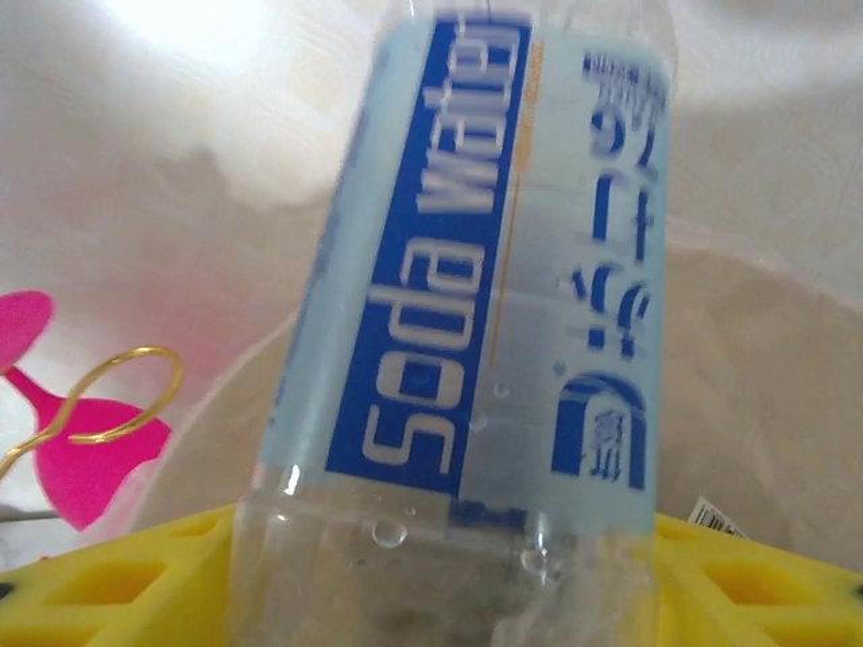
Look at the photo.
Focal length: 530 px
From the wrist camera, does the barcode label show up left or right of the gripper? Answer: Right
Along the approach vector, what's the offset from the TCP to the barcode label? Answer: 0.126 m
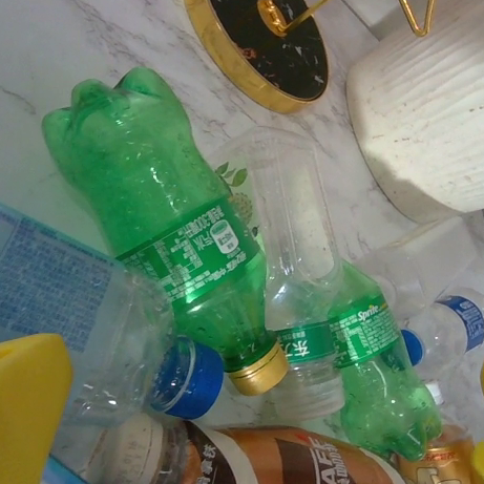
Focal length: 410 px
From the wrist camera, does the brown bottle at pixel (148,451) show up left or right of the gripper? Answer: Left
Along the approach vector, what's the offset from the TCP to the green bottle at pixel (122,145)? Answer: 0.096 m
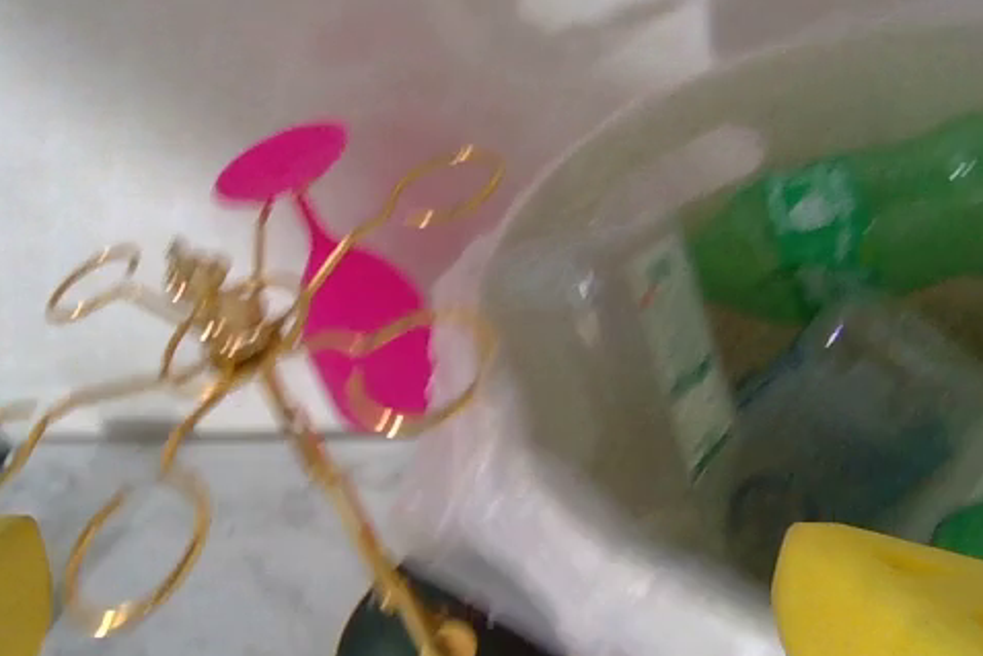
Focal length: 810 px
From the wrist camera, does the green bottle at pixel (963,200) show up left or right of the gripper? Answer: Right
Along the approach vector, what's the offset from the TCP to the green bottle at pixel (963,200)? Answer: 0.203 m
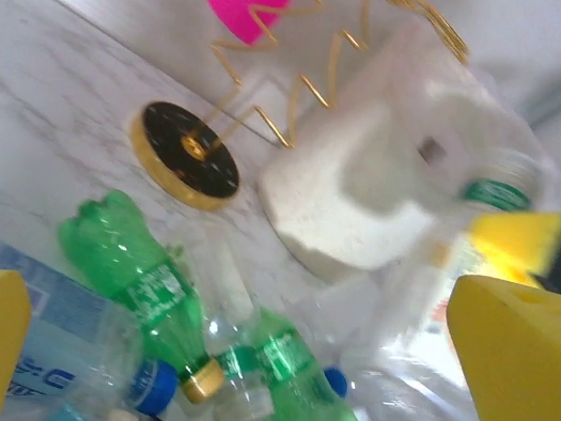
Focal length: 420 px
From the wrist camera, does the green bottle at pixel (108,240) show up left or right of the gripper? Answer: Left
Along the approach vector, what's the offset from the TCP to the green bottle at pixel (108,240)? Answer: 0.160 m
